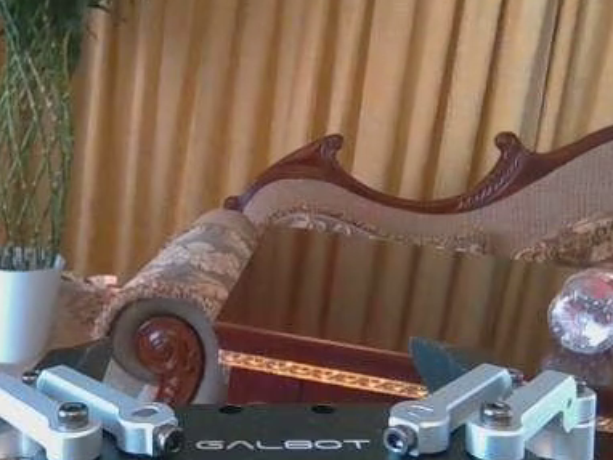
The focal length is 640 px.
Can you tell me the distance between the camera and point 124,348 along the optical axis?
131.5 centimetres

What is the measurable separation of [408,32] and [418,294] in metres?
2.024

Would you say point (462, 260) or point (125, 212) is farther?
point (125, 212)

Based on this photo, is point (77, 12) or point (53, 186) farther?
point (53, 186)

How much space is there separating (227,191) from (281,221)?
89.5 cm

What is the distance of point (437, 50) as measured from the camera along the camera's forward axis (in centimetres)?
257.9

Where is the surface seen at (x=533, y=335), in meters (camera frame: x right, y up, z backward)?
(0.230, -0.108, -0.682)

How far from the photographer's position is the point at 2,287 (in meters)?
2.002

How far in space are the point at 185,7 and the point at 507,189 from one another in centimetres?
147.6

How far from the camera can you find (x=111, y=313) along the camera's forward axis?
1270 millimetres

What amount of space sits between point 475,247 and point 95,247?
5.464 feet

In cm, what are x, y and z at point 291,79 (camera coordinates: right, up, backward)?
(-6.7, 63.4, -263.9)

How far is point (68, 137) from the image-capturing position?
210.2 centimetres

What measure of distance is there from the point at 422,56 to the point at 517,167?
2.246 feet

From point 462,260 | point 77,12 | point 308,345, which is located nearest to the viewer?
point 308,345

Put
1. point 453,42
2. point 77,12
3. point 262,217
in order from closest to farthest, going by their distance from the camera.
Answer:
point 77,12
point 262,217
point 453,42

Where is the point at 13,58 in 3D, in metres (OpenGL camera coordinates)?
(-0.930, 0.547, -1.892)

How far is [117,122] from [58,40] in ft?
2.350

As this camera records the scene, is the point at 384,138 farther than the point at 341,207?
Yes

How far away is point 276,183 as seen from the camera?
7.037 feet

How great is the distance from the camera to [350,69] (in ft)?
8.579

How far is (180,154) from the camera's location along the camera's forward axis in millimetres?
2744

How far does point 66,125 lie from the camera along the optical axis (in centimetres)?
206.9
